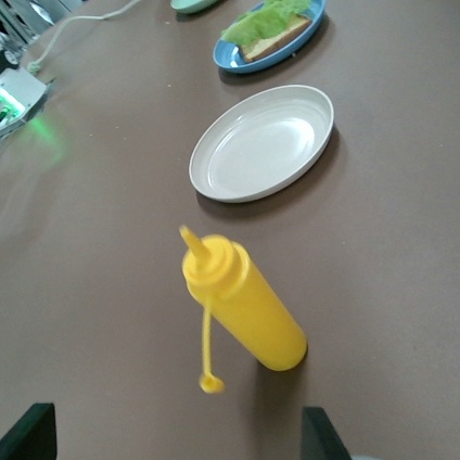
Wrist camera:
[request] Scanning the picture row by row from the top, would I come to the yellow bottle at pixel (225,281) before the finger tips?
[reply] Yes.
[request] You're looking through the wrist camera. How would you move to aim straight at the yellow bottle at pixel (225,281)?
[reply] 0.021 m right and 0.035 m up, then it's aligned.
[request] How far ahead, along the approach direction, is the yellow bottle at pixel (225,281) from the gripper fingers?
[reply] Approximately 0.107 m.
